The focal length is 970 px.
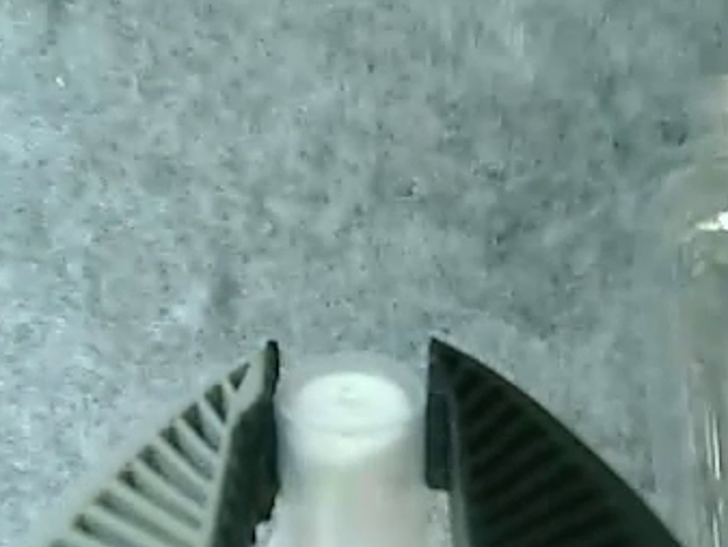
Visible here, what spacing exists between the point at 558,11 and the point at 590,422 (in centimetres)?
8.4

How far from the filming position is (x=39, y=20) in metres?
0.199

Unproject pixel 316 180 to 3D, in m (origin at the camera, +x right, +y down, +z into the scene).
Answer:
(-0.010, -0.019, 0.200)

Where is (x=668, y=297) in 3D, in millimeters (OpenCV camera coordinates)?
(62, 5, 197)

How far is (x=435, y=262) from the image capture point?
7.88 inches

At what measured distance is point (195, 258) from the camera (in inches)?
8.06

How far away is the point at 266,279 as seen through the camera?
8.04 inches

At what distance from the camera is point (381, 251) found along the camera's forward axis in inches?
7.91

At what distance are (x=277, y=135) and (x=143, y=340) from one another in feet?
0.172

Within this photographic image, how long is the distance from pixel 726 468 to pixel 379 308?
0.080 m

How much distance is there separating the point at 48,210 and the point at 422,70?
0.083 metres

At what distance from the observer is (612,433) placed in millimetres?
203

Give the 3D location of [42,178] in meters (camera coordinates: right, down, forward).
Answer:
(-0.066, -0.020, 0.205)

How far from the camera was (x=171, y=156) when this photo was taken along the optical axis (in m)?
0.202

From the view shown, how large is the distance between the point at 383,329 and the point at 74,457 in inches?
2.88

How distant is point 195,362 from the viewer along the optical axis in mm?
209

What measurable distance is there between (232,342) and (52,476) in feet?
0.165

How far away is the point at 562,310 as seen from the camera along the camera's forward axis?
199 mm
